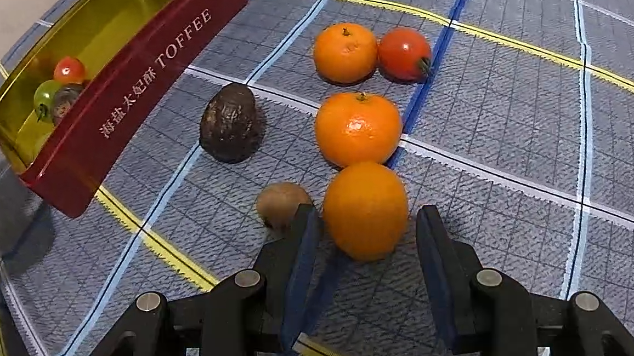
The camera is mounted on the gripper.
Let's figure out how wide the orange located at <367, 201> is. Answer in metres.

0.034

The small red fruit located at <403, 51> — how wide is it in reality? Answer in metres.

0.030

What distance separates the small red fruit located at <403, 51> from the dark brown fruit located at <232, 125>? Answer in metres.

0.099

